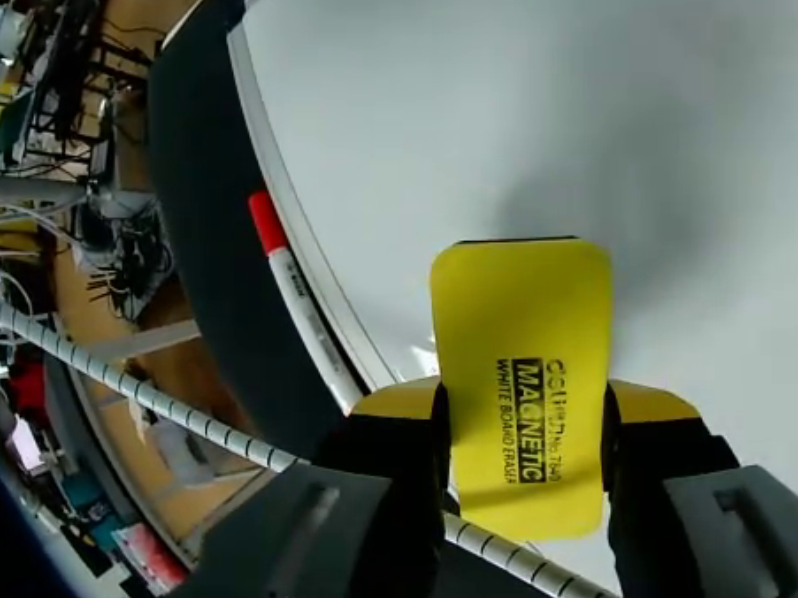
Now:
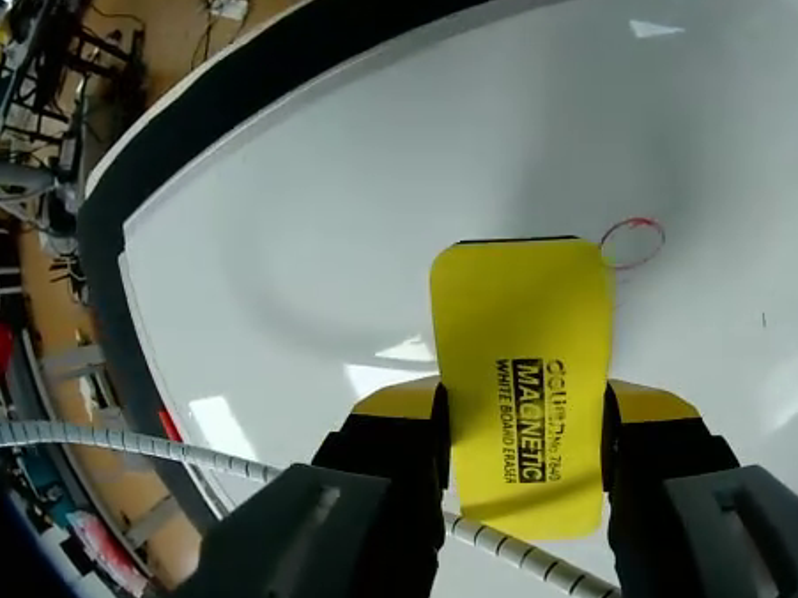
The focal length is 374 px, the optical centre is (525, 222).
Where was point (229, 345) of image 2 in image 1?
[420, 20]
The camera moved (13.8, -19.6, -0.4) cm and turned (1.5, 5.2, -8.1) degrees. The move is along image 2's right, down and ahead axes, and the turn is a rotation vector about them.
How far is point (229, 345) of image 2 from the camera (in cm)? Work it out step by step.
Match in image 1: (420, 20)
Lens distortion: too large to triangulate
Estimated depth ≈ 17.9 cm
